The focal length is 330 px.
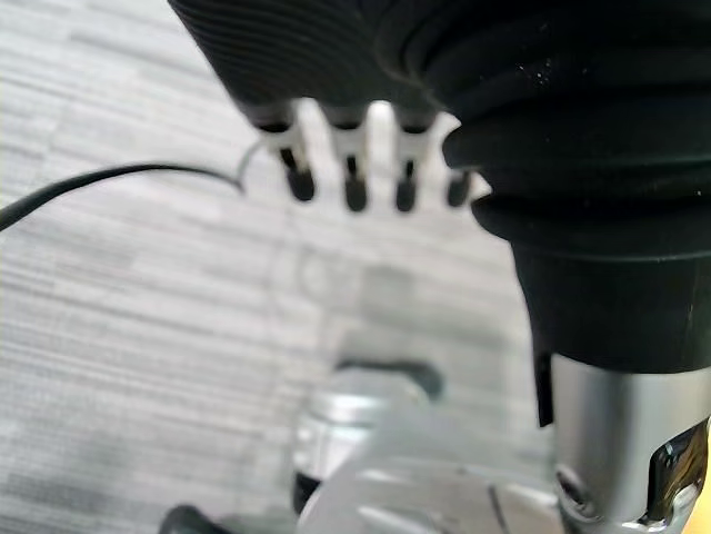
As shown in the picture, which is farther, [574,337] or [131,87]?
[131,87]

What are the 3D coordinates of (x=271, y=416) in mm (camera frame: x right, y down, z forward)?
(-149, 219, 531)

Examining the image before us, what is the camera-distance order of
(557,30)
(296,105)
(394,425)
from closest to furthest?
1. (557,30)
2. (296,105)
3. (394,425)

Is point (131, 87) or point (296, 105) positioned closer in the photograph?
point (296, 105)

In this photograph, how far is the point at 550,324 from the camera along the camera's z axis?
69mm

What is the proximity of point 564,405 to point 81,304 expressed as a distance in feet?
2.109

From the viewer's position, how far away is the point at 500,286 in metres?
0.626

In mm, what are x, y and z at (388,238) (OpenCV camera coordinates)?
(41, -71, 614)

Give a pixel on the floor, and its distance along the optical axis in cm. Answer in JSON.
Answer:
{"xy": [112, 288], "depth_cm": 51.9}

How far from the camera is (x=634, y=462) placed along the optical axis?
0.216ft

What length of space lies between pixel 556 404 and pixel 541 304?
0.079 feet

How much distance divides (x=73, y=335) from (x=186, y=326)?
15.4cm

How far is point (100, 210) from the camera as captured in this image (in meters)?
0.531

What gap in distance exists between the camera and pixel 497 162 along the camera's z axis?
6.0 cm

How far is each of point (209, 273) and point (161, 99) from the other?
0.302 m

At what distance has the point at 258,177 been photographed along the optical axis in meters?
0.596

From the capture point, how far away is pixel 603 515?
0.073m

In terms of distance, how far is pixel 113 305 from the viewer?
1.694ft
